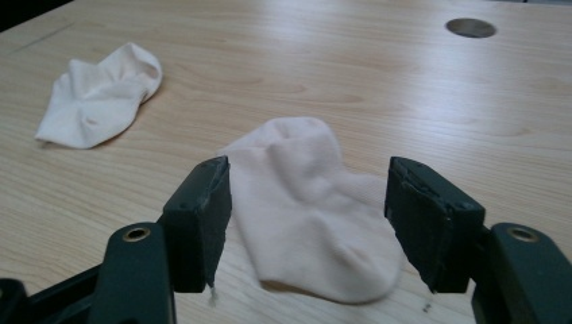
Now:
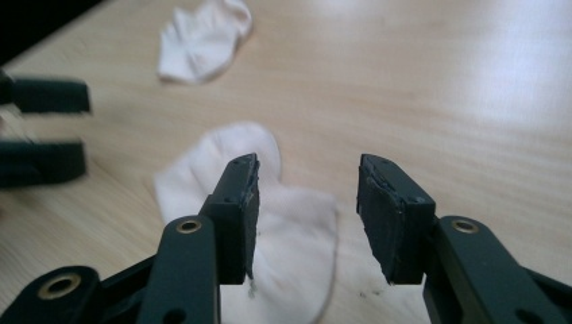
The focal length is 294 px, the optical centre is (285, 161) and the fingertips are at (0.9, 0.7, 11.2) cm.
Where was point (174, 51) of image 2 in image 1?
[64, 107]
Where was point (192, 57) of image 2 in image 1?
[83, 115]
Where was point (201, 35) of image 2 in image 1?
[101, 88]
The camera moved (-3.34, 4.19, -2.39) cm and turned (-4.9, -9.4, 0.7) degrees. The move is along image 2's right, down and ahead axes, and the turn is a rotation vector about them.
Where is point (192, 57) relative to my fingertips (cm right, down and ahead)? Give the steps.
Same point in image 1: (83, 115)
Lens distortion: small
Without the rotation = (83, 115) rotated by (4.9, 9.4, -0.7) degrees = (144, 96)
Parallax in x = 144 - 192 = -48 px
Pixels from centre = 144 - 285 = -141 px
Depth = (focal length · move right - pixels from centre · move ahead) / parallax = (294 · (-3.34) - (-141) · (-2.39)) / (-48) = (-981.96 - 336.99) / (-48) = -1318.95 / (-48) = 27.5 cm
Right of the camera = (x - centre x) · depth / focal length = (192 - 285) · 27.5 / 294 = -8.7 cm
Down from the camera = (y - centre y) · depth / focal length = (57 - 161) · 27.5 / 294 = -9.7 cm
Offset = (right, down, depth) - fingertips = (-8.7, -9.7, 27.5) - (0.9, 0.7, 11.2) = (-9.6, -10.4, 16.3) cm
Would the fingertips close on that exact spot? no
